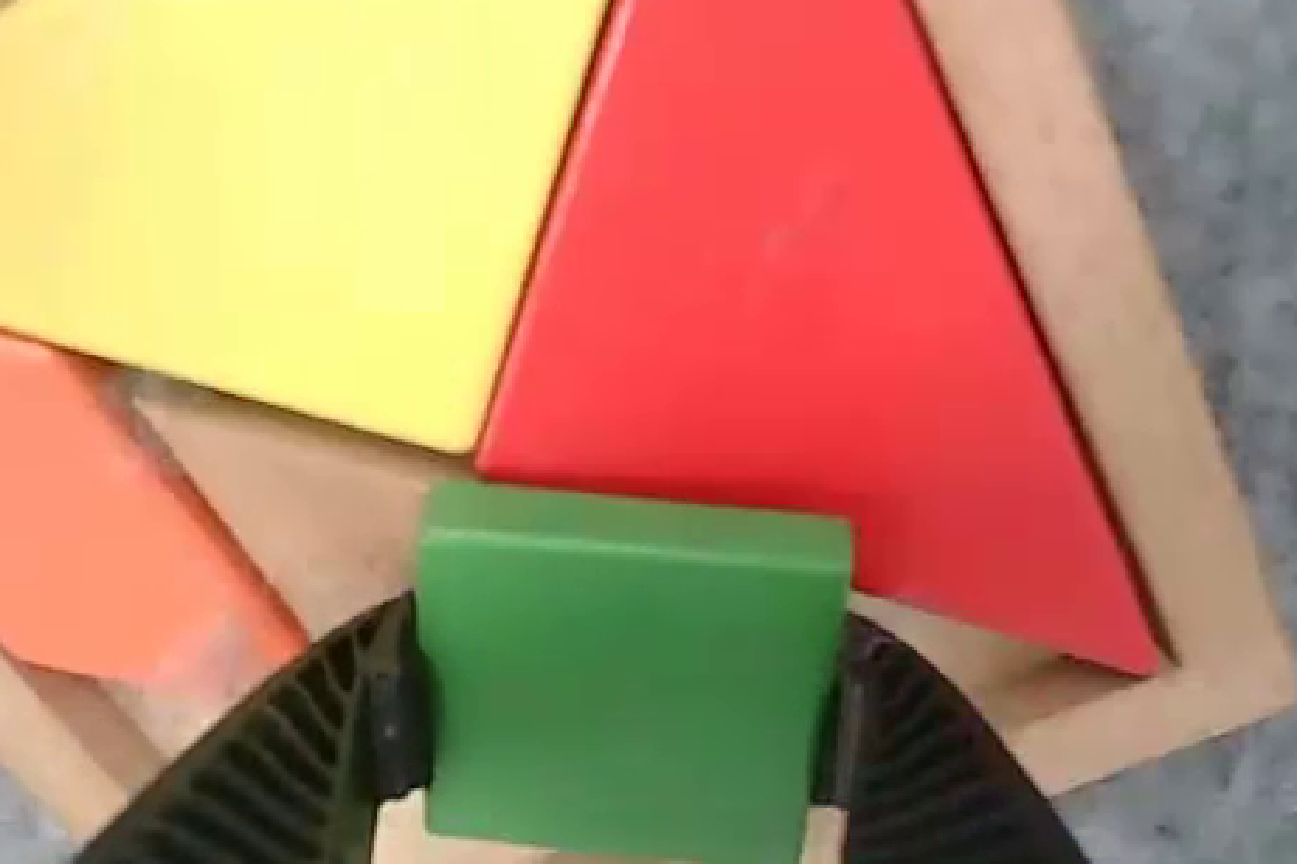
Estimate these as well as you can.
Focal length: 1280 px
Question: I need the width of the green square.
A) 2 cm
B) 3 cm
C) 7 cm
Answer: B

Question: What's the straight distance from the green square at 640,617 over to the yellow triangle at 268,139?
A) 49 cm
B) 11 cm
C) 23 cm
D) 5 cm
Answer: D

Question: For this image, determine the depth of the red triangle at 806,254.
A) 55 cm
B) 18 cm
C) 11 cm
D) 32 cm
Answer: C

